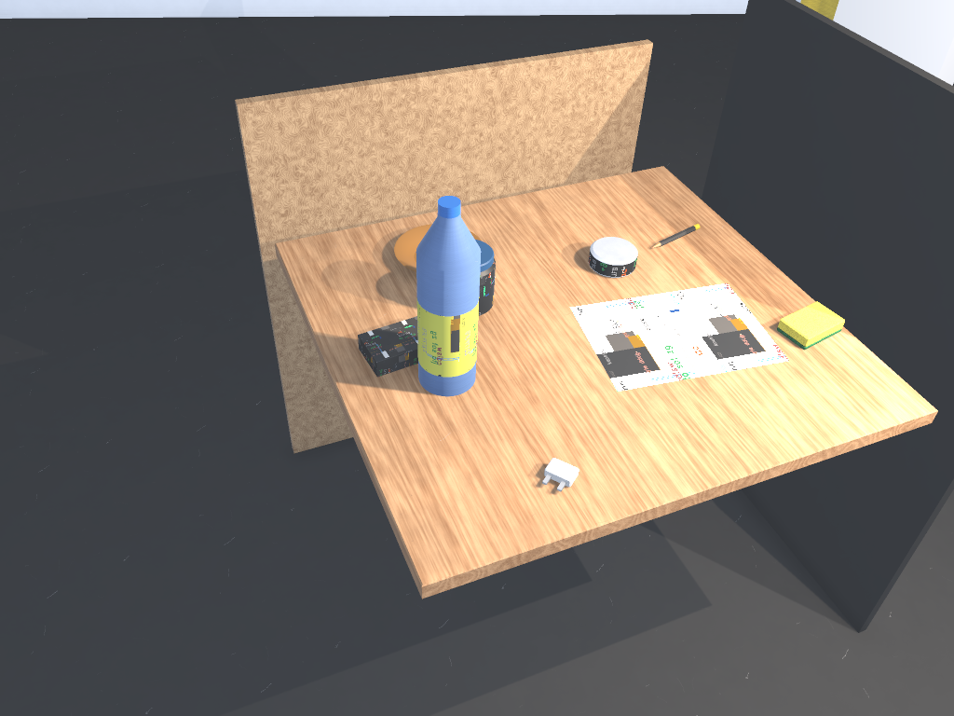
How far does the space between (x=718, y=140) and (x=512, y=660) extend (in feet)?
3.83

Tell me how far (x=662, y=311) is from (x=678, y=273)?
0.393 feet

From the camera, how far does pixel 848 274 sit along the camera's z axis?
1.59 metres

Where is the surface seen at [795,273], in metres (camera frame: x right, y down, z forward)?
(0.635, -0.168, 1.727)

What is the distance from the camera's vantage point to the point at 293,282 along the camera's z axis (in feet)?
4.89

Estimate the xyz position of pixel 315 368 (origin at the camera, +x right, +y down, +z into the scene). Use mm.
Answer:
(-371, 25, 1982)

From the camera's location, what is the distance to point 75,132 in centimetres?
329.1

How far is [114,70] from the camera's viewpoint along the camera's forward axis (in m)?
3.71

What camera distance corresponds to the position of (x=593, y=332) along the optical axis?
4.654 feet

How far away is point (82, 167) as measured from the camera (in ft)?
10.19

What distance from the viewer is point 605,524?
3.715ft

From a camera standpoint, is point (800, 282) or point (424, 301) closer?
point (424, 301)

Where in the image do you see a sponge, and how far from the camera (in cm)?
[810, 325], 141.0 cm

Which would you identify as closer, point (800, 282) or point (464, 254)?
point (464, 254)

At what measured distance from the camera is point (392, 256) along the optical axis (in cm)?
155.8

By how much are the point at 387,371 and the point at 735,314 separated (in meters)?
0.60

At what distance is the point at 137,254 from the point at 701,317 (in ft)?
6.37

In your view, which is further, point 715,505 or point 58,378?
point 58,378
